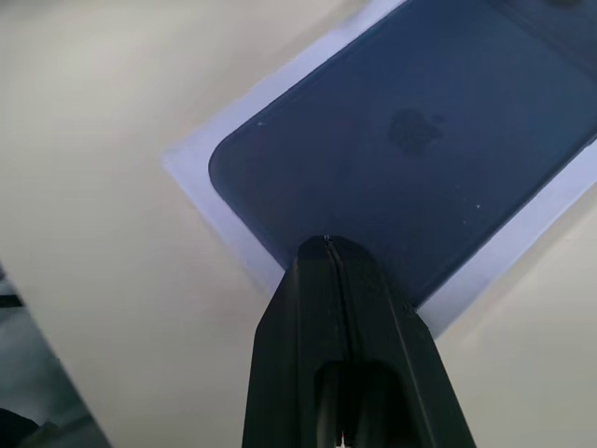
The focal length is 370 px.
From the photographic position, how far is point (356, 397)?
60 mm

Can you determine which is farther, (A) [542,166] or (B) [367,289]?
(A) [542,166]

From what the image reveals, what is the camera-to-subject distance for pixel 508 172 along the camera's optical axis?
105mm

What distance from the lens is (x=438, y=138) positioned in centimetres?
10.2

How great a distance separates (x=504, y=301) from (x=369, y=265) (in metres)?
0.06

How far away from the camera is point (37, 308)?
0.13m

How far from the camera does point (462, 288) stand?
10.1 cm

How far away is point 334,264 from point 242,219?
3.9 centimetres

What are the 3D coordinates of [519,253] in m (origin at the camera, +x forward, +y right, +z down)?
(0.110, 0.068, 0.009)

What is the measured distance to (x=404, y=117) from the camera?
0.345 ft

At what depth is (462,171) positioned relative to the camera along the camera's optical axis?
100mm

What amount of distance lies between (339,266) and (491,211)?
0.05m

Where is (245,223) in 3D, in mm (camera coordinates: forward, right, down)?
(104, -13, 0)

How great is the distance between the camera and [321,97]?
4.27 inches

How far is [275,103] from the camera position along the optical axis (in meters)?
0.12

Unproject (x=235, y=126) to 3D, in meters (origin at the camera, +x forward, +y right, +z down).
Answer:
(0.114, -0.018, -0.030)

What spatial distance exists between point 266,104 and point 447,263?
0.07m

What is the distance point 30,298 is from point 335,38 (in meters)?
0.14

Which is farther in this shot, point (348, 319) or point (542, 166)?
point (542, 166)

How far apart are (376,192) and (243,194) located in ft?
0.12
